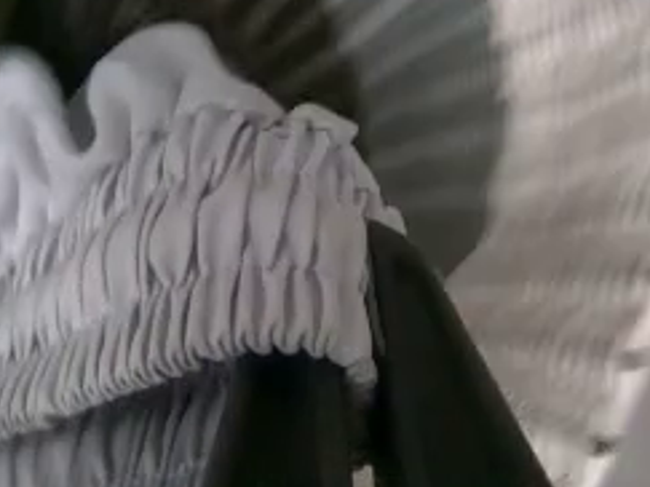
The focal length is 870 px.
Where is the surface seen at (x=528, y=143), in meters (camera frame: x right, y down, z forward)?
(0.103, -0.051, 0.454)

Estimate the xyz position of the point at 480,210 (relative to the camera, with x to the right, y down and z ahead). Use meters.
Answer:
(0.081, -0.018, 0.470)

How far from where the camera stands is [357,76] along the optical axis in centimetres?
61.0

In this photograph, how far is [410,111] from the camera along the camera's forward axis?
557mm

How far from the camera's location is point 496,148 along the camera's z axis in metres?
0.48

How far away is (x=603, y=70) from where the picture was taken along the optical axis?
1.340ft

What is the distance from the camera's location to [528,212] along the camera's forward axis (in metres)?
0.43

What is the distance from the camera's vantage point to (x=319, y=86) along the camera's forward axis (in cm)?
62.5

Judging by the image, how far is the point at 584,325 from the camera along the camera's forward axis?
1.151 feet

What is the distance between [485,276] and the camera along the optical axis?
434mm

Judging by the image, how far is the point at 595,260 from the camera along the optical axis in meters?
0.37
